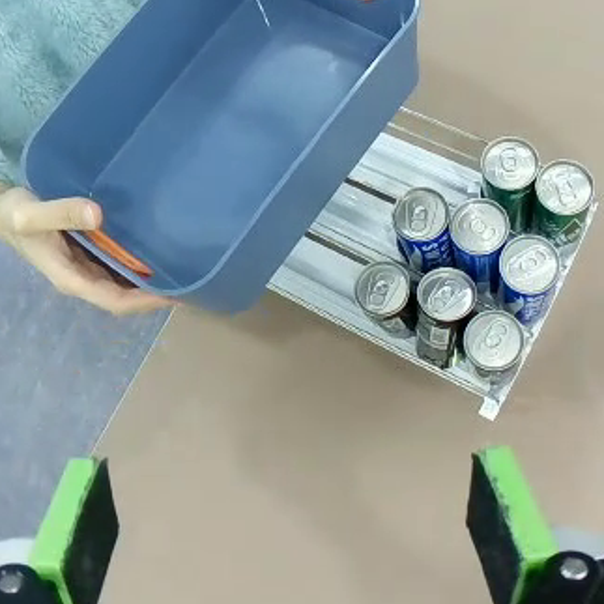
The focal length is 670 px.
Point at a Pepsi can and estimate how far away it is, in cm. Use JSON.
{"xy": [421, 212], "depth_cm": 58.3}
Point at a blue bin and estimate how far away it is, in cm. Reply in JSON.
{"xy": [229, 109], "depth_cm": 59.8}
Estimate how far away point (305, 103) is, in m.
0.579
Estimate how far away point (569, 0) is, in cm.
75.3
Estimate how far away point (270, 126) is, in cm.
58.0
